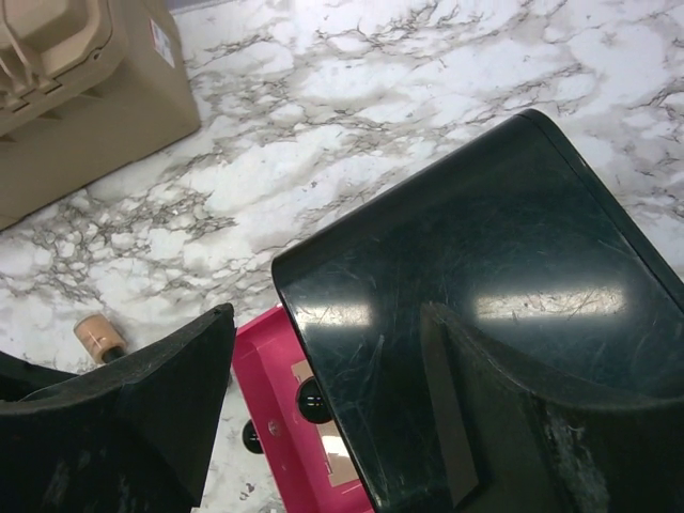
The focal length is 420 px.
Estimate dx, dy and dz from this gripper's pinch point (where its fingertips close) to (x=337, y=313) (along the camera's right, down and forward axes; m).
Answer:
(0.001, 0.012, 0.096)

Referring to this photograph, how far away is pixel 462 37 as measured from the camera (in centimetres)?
46.7

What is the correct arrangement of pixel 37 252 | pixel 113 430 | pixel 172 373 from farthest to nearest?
pixel 37 252, pixel 172 373, pixel 113 430

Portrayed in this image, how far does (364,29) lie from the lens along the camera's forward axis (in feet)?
1.661

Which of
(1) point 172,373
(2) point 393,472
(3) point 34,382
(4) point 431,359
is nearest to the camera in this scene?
(1) point 172,373

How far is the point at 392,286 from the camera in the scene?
0.239m

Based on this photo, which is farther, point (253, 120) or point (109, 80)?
point (253, 120)

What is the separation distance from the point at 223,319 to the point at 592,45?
47.6 centimetres

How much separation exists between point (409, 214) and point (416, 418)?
0.372 ft

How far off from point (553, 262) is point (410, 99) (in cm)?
31.2

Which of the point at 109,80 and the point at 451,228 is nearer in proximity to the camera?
the point at 451,228

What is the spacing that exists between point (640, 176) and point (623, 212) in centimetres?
22.2

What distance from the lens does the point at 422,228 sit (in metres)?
0.242

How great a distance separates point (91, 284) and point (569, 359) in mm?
552

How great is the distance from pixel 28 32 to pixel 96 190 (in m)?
0.250

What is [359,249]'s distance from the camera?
0.250 metres

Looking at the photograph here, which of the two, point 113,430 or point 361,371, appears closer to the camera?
point 113,430

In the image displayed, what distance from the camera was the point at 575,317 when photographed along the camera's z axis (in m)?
0.208

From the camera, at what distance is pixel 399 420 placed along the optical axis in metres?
0.223

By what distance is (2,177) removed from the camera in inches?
19.43

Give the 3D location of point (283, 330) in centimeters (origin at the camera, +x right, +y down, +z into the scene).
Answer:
(-5.4, 6.3, 37.0)

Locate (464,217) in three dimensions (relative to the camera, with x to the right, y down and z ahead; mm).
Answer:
(67, -24, 236)

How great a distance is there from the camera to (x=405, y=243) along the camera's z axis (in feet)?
0.796

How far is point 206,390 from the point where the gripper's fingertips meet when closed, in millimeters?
49

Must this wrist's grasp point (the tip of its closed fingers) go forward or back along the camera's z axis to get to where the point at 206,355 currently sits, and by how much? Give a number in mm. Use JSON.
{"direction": "back", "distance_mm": 30}

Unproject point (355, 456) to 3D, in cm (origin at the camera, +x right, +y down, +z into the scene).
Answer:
(0.5, 10.7, 22.5)

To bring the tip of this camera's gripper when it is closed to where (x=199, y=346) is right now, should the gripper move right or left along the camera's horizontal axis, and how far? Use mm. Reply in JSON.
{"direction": "left", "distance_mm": 34}
